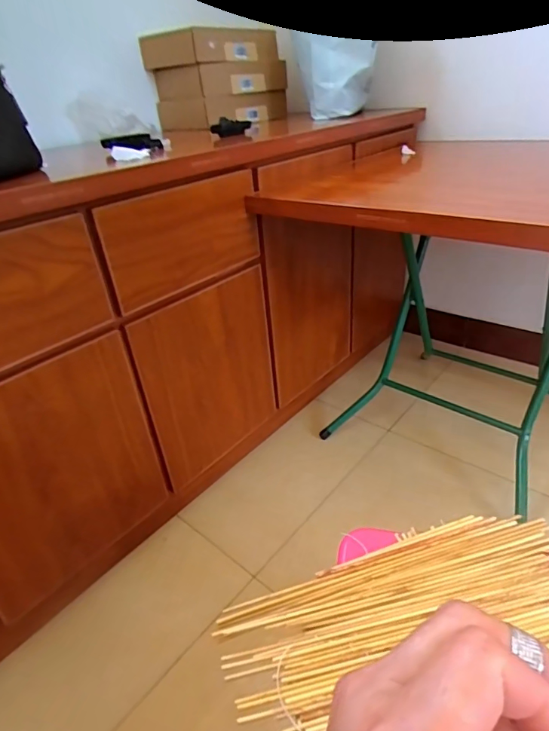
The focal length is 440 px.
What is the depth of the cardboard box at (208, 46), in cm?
137.8
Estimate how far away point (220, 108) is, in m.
1.41
